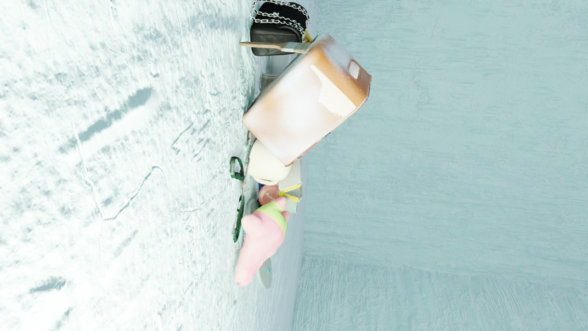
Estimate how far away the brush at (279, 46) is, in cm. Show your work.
Edges: (239, 44), (310, 47)
Real size across the line of sight: about 14.1 cm
Apparent size = sqrt((310 - 239)^2 + (47 - 44)^2) = 71 px
Focal length: about 420 px
Distance = focal length * real size / apparent size = 420 * 14.1 / 71 = 83.4 cm
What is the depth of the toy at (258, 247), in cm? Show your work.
Edges: (284, 198), (237, 284)
Real size across the line of sight: about 23.8 cm
Apparent size = sqrt((284 - 237)^2 + (284 - 198)^2) = 98 px
Distance = focal length * real size / apparent size = 420 * 23.8 / 98 = 102.0 cm
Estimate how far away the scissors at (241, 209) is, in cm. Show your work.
Edges: (233, 156), (236, 241)
Real size across the line of sight: about 19.0 cm
Apparent size = sqrt((236 - 233)^2 + (241 - 156)^2) = 85 px
Distance = focal length * real size / apparent size = 420 * 19.0 / 85 = 93.9 cm
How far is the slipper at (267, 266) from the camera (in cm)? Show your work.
Edges: (251, 199), (266, 289)
Real size across the line of sight: about 24.4 cm
Apparent size = sqrt((266 - 251)^2 + (289 - 199)^2) = 91 px
Distance = focal length * real size / apparent size = 420 * 24.4 / 91 = 112.6 cm
